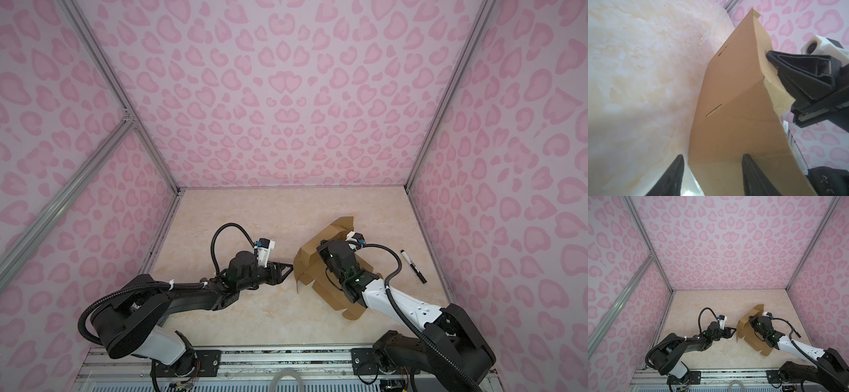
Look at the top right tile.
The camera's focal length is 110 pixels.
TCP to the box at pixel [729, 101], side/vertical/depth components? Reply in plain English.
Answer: It's 2.1 cm right, 2.7 cm up and 5.0 cm forward.
